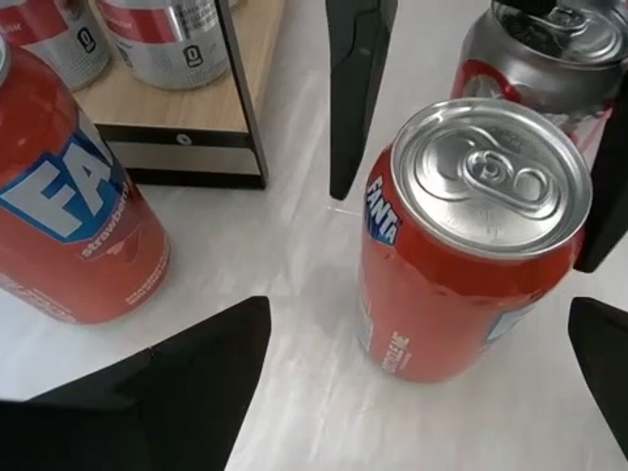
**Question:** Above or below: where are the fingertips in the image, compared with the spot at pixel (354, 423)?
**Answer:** above

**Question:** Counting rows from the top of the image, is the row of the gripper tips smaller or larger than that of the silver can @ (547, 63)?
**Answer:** larger

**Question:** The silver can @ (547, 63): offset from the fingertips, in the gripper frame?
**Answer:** 4.8 centimeters right, 6.3 centimeters up, 6.0 centimeters forward

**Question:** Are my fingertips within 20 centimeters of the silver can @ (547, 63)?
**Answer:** yep

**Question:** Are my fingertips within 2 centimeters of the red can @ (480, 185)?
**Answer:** nope

